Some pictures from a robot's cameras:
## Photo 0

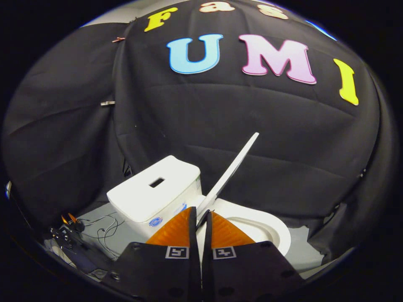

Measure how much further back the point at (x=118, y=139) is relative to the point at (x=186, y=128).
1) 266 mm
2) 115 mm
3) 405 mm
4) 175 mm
4

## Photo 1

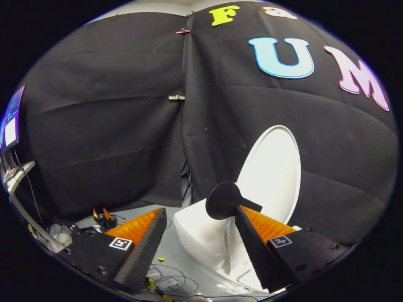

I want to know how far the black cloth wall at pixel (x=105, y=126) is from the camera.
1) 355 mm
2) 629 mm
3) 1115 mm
2

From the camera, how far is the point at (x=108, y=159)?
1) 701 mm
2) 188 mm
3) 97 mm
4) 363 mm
1

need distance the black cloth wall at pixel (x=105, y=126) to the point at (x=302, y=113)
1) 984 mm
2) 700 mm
1

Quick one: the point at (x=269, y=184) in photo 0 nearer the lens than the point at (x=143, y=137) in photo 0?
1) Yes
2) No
1

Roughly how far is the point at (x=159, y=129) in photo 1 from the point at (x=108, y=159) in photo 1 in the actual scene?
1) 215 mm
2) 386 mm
2

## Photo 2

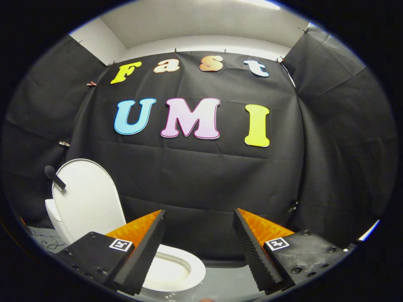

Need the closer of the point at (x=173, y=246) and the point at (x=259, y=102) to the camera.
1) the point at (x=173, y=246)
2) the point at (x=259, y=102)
1

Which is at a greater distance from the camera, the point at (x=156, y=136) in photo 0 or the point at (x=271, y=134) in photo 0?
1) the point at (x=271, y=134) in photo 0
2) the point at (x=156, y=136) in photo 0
2

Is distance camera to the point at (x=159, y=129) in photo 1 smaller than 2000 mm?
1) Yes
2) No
1

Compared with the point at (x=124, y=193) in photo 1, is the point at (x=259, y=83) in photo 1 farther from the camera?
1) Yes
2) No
2

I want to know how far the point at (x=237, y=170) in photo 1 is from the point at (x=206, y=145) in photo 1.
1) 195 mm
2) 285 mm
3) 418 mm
2

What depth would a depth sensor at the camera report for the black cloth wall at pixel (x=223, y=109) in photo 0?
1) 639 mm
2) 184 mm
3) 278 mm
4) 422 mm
1

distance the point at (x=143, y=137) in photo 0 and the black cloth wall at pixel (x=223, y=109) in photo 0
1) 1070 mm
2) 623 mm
2

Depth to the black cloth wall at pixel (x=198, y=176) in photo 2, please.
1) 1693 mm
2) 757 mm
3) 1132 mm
2

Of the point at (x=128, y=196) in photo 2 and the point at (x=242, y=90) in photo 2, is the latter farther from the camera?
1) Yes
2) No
1

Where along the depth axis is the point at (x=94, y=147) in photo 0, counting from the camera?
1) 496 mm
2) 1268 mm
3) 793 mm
3

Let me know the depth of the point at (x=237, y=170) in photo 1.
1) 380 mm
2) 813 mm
2

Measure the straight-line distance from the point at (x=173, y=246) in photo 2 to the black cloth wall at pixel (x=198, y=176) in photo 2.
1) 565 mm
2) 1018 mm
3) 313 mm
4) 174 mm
1

